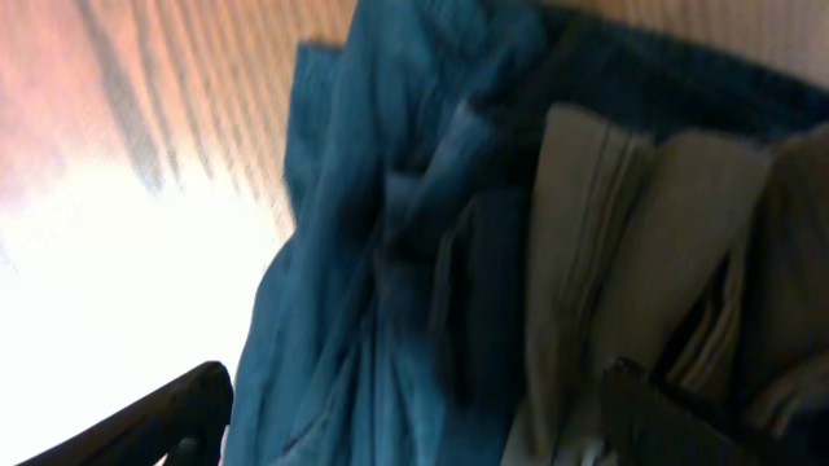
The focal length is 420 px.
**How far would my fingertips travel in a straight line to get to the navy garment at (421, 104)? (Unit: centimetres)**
9.5 cm

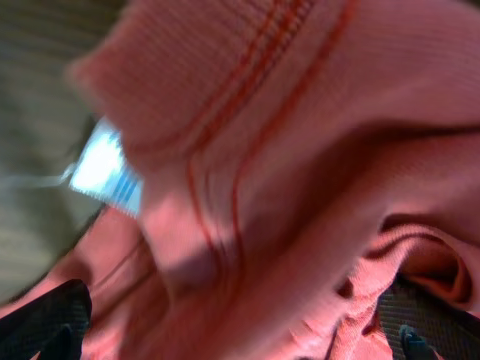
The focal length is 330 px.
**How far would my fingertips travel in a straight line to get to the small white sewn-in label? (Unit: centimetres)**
4.9 cm

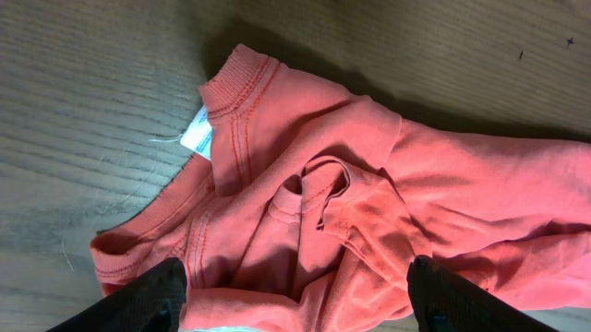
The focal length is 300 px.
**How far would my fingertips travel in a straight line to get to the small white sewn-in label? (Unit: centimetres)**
10.8 cm

